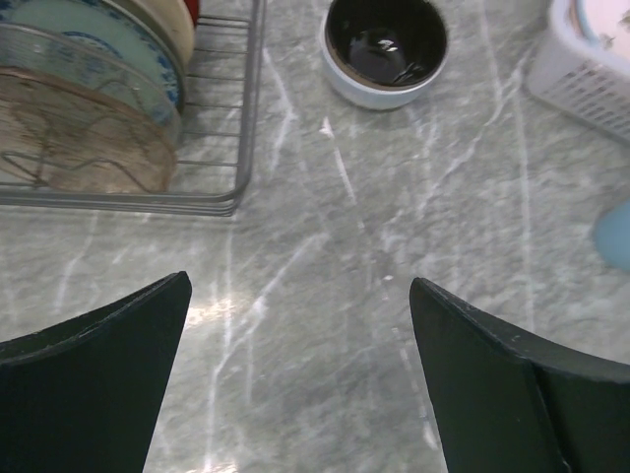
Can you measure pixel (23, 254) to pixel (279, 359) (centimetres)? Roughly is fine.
~24 centimetres
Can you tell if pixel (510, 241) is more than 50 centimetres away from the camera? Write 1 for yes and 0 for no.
0
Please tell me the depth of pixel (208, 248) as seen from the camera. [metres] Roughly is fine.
~0.35 metres
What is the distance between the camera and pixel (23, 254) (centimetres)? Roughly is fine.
~33 centimetres
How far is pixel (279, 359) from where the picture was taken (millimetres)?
~332 millimetres
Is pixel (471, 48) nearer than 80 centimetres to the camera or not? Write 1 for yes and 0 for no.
1
